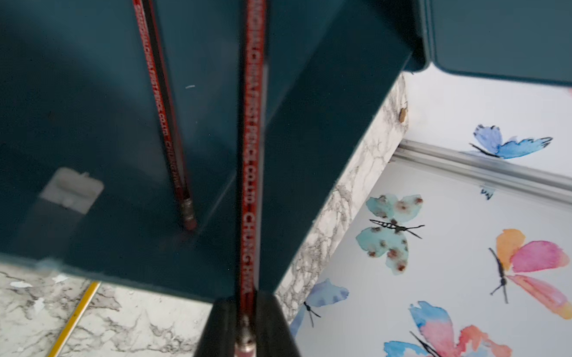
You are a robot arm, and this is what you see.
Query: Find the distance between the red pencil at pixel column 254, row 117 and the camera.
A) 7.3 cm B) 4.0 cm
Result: A) 7.3 cm
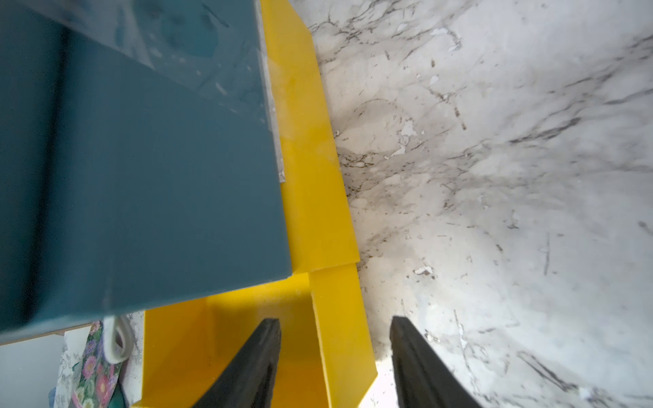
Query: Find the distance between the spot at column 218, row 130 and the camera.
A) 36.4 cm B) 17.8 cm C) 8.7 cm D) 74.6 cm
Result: C) 8.7 cm
